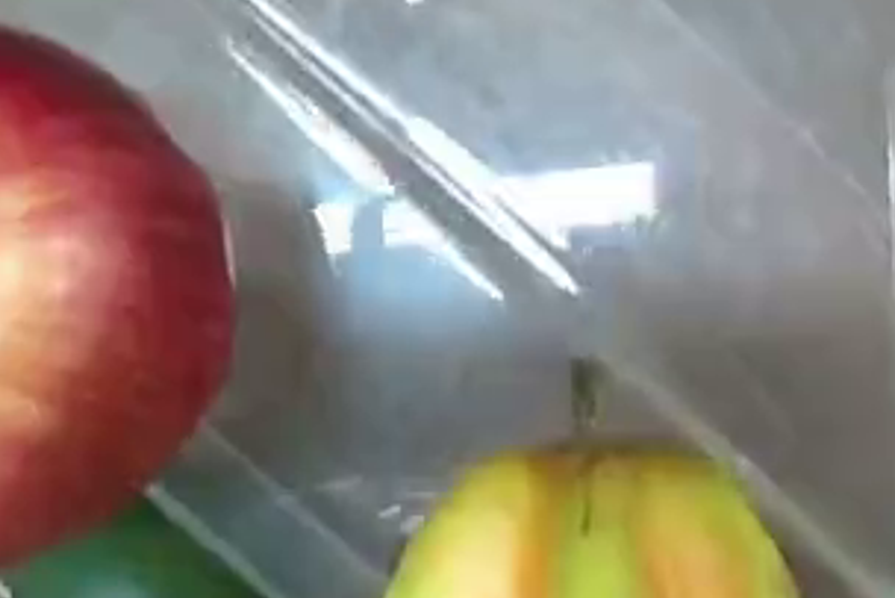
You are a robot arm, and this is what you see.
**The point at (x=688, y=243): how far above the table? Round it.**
About 0 centimeters.

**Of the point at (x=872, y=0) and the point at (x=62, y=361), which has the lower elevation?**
The point at (x=872, y=0).

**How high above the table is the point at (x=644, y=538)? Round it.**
About 14 centimeters.

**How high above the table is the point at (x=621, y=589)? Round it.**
About 15 centimeters.

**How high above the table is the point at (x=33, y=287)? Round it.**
About 16 centimeters.

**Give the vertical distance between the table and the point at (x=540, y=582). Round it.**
About 15 centimeters.

